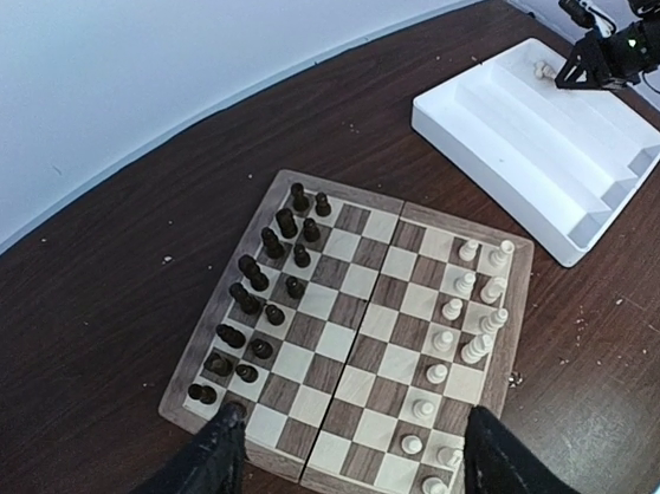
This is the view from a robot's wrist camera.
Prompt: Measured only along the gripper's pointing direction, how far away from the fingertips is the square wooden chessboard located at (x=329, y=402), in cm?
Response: 15.9 cm along the approach axis.

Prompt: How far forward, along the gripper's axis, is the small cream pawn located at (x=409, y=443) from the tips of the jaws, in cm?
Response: 12.7 cm or so.

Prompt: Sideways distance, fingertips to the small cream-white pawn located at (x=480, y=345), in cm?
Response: Probably 10.2 cm to the right.

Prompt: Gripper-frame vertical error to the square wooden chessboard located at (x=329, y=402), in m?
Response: The gripper should go 0.180 m down.

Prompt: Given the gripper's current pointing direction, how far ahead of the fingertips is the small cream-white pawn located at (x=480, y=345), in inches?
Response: Looks like 6.8 in.

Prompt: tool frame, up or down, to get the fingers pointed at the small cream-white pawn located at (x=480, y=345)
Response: Move down.

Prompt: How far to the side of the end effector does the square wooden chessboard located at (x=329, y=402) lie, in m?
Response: Looks like 0.021 m to the left.

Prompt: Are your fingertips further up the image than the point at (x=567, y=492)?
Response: Yes.

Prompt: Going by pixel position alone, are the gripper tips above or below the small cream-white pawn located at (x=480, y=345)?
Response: The gripper tips appear below the small cream-white pawn located at (x=480, y=345) in the picture.

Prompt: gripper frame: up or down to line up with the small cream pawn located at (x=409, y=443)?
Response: The gripper should go down.

